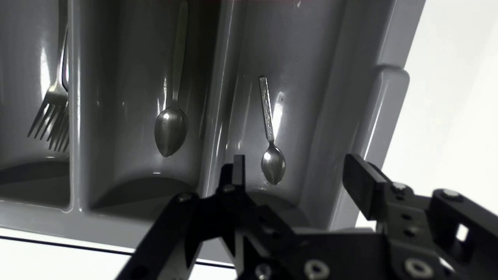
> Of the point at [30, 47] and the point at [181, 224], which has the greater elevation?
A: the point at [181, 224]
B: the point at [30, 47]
A: the point at [181, 224]
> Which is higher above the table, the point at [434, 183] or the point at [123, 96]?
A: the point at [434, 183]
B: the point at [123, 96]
B: the point at [123, 96]
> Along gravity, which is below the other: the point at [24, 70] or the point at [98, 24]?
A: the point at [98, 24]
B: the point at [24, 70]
B: the point at [24, 70]
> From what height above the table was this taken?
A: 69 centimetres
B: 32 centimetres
B: 32 centimetres
